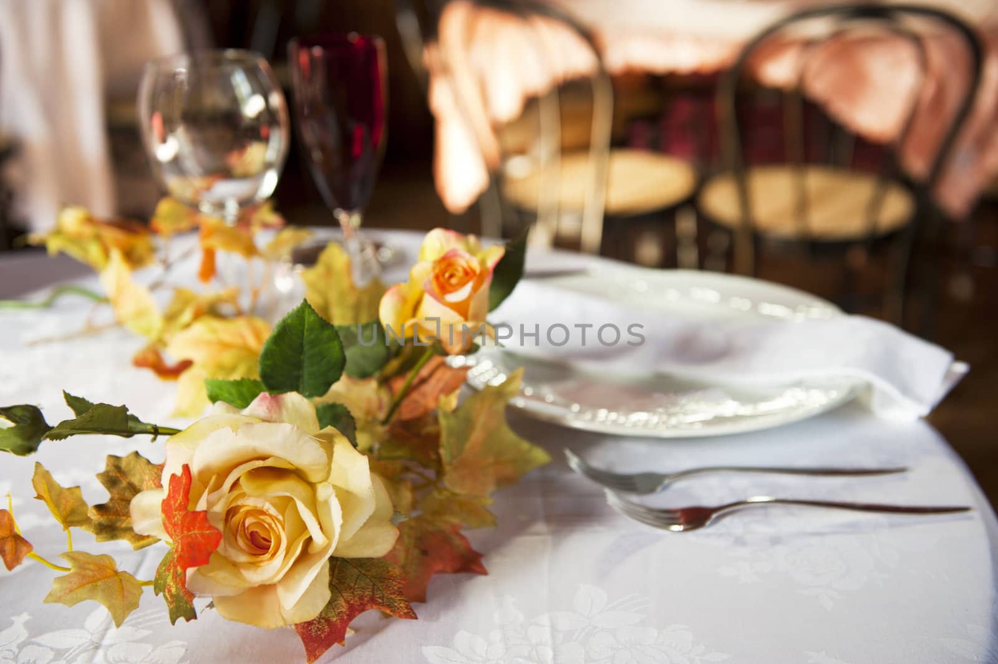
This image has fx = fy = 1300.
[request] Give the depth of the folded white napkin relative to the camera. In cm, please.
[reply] 79.3 cm
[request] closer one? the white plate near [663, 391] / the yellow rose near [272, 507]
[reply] the yellow rose
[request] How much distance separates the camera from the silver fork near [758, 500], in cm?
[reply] 68.6 cm
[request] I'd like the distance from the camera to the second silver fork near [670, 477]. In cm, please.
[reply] 70.9 cm
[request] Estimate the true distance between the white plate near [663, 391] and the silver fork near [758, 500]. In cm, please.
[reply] 11.2 cm
